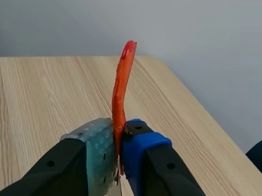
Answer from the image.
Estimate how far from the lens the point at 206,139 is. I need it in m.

0.569 meters

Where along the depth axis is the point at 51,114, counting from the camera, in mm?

543 millimeters

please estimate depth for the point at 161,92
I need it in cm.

67.4 centimeters

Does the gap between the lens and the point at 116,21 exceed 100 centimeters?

no

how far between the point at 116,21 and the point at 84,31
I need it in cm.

9.5 centimeters

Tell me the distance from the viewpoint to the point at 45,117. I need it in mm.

534 millimeters

